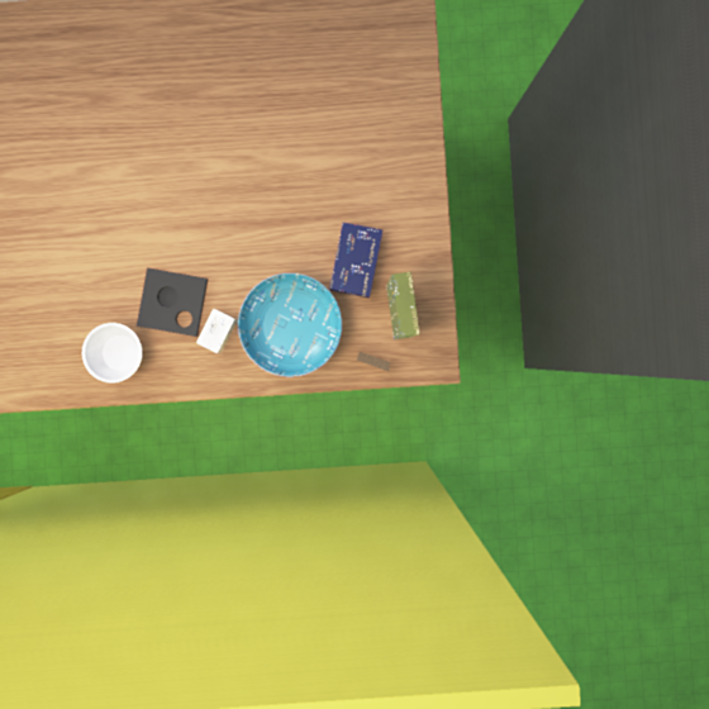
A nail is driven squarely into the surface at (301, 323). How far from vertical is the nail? 0 degrees
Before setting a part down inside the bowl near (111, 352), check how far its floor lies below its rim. 1.3 inches
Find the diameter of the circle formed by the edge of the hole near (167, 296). 1.5 inches
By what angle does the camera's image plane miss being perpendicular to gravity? 0 degrees
